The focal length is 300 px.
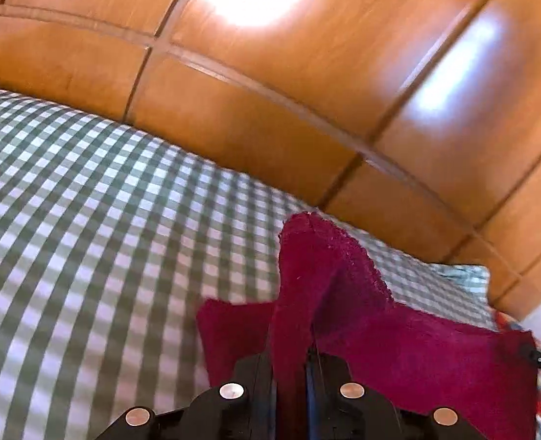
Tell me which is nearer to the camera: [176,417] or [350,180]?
[176,417]

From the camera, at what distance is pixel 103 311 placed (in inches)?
8.07

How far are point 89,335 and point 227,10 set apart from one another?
454 mm

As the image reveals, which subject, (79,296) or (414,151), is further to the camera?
(414,151)

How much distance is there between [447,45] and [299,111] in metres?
0.30

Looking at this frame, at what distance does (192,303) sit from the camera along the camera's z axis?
25.9cm

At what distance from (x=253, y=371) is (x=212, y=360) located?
5.82 inches

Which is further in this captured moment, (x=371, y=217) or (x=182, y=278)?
(x=371, y=217)

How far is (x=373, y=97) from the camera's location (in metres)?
0.46

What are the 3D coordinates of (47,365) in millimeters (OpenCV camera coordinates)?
(-158, 93, 147)

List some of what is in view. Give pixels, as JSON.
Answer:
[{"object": "crimson cloth", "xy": [413, 353]}]

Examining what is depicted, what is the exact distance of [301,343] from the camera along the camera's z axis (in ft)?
0.31

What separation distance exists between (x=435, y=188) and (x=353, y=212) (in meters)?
0.19

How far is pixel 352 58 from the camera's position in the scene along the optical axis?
42.4 cm

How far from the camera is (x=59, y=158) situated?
0.30m

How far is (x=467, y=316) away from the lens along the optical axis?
0.58 m

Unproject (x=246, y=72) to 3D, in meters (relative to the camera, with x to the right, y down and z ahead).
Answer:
(-0.039, -0.234, 0.435)

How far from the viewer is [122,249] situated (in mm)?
261
